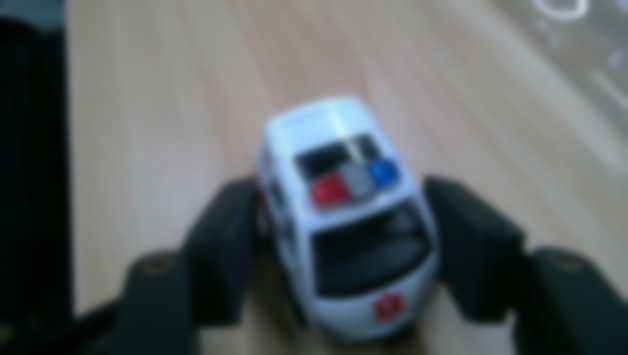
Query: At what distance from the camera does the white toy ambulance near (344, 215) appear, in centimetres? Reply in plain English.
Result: Around 8.2 cm.
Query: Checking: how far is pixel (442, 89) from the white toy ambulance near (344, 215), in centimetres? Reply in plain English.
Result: Just about 9.4 cm.
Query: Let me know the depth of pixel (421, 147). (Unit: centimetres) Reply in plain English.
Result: Pixel (421, 147) sits about 12.9 cm away.
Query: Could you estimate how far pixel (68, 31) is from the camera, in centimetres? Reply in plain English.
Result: Estimated at 16.8 cm.
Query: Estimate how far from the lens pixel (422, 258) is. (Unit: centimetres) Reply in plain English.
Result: I'd say 7.4 cm.
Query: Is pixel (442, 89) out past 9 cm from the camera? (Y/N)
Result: Y
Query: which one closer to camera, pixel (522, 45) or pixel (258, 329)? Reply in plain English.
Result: That would be pixel (258, 329).
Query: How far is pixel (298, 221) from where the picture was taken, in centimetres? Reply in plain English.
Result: Pixel (298, 221) sits about 8.1 cm away.
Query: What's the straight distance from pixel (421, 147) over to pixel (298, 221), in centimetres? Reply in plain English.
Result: 7.1 cm or so.
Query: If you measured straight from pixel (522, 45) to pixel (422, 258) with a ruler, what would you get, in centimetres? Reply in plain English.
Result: Looks like 14.2 cm.
